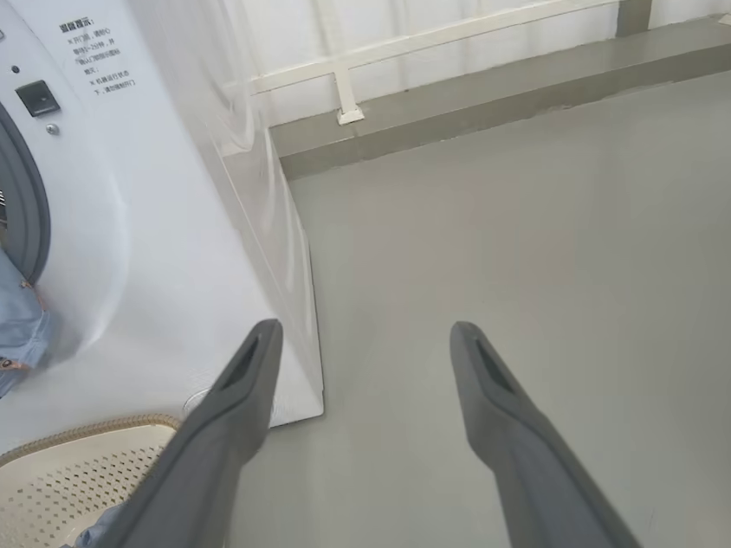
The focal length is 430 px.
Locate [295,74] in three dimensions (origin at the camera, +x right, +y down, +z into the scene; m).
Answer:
(-0.164, -0.471, 0.980)

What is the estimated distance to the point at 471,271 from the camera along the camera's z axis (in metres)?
0.705

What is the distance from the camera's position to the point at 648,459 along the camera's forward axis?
17.20 inches

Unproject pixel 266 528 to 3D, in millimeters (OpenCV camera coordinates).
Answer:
(-110, 283, 470)

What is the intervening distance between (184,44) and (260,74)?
725 mm

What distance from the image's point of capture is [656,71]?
1.026 metres

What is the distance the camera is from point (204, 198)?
0.328 metres

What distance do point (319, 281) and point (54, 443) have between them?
1.425ft

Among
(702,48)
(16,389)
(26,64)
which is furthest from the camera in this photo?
(702,48)

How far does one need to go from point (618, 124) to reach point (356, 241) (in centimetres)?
66.4

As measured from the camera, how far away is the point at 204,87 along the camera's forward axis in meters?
0.356

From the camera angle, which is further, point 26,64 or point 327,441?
point 327,441

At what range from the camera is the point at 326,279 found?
2.484 ft

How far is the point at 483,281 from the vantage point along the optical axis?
68.0cm

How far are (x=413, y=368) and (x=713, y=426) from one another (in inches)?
13.01

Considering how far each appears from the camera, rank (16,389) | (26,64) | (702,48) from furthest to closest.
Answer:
(702,48) → (16,389) → (26,64)

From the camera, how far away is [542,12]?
3.344 ft

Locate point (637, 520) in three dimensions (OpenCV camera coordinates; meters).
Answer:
(0.255, 0.232, 0.401)

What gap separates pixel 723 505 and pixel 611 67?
100.1cm

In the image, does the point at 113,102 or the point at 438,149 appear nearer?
the point at 113,102

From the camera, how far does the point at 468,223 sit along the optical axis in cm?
80.0

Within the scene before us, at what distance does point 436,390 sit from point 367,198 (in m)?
0.504

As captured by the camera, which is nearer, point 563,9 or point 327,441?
point 327,441
